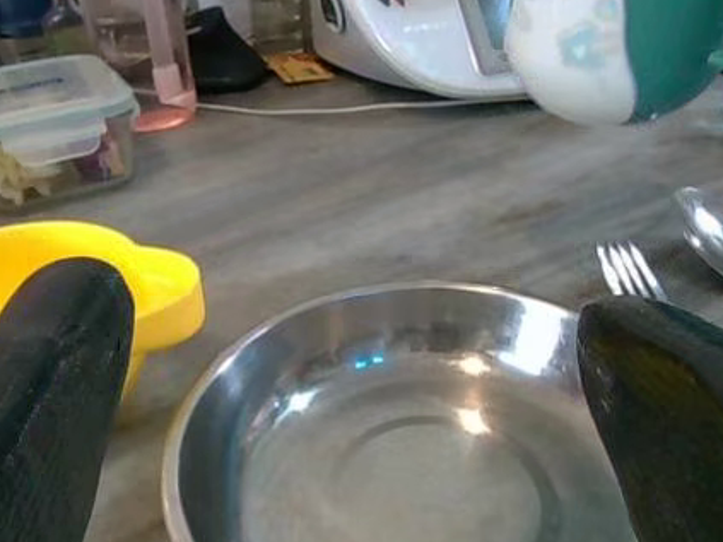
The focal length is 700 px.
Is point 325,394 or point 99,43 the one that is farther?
point 99,43

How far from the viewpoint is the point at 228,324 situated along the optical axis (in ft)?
1.009

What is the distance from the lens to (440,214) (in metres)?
0.396

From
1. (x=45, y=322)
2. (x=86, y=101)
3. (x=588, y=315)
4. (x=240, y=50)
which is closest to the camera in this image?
(x=45, y=322)

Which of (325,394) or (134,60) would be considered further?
(134,60)

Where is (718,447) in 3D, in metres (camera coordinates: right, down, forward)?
(0.036, 0.018, 0.073)

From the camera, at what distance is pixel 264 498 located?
0.213m

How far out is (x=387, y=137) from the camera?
50.4 cm

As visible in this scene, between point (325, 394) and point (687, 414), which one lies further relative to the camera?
point (325, 394)

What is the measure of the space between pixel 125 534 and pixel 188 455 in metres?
0.036

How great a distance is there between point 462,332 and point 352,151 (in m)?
0.248

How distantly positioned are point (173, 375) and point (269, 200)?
171 millimetres

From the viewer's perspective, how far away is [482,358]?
26.0cm

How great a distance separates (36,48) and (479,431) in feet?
1.678

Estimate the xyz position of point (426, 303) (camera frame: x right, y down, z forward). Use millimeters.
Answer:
(24, 12, 267)

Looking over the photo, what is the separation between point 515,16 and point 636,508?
0.203m

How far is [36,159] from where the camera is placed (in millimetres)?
393

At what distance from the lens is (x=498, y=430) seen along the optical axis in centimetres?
24.1

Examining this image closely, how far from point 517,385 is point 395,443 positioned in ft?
0.159

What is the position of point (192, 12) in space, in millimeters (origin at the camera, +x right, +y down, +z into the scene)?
(-154, -235, 621)

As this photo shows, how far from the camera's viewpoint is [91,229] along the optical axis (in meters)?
0.270

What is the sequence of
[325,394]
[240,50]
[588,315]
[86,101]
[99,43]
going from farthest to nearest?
[240,50] > [99,43] > [86,101] > [325,394] > [588,315]

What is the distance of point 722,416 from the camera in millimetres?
73
